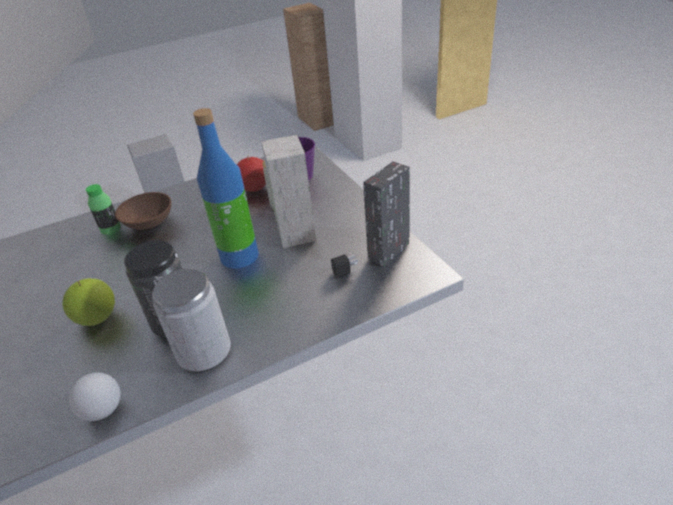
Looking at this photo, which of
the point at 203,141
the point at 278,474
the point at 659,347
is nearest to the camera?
the point at 203,141

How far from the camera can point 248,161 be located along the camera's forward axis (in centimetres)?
117.8

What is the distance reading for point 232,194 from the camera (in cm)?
91.3

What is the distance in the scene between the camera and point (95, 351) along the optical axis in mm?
873

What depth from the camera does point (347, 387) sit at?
174.7 cm

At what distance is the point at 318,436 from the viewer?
63.64 inches

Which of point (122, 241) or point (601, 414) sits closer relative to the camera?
point (122, 241)

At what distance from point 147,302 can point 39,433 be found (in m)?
0.235

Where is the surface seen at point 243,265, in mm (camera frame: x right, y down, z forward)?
(-178, 25, 1008)

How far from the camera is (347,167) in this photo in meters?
2.855

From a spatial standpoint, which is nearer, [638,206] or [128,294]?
[128,294]

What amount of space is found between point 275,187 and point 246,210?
0.068 meters

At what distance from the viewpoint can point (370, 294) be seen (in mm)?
923

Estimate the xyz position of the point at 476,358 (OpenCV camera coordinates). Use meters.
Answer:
(0.477, 0.360, 1.796)

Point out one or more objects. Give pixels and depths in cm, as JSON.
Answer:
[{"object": "box", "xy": [289, 190], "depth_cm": 96.8}, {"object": "bottle", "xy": [224, 197], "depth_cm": 90.9}, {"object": "plug", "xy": [342, 264], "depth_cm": 94.3}]

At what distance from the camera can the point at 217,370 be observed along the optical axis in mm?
820

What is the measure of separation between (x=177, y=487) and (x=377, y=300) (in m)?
1.010

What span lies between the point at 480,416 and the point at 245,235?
1042 millimetres
